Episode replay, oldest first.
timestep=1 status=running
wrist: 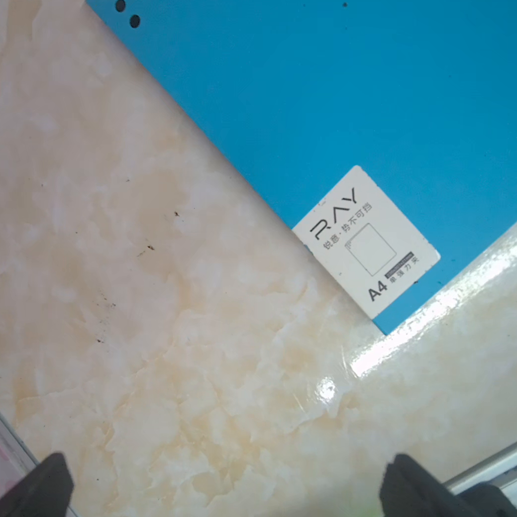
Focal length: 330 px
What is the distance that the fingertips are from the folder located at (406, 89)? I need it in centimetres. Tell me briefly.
23.7 centimeters from the fingertips.

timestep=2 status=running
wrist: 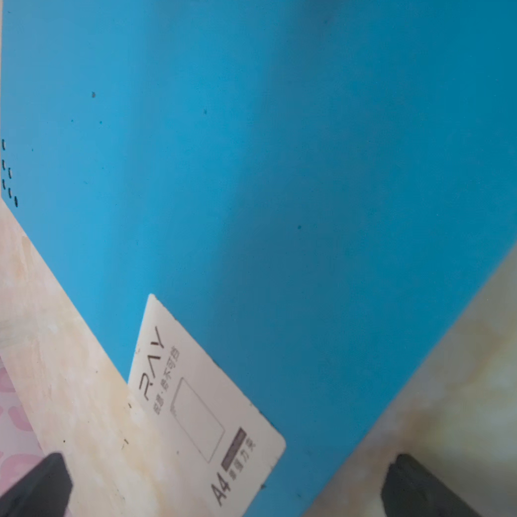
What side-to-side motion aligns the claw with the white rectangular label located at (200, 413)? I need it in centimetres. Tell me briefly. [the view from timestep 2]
1.0 centimeters to the left to line up with the white rectangular label located at (200, 413).

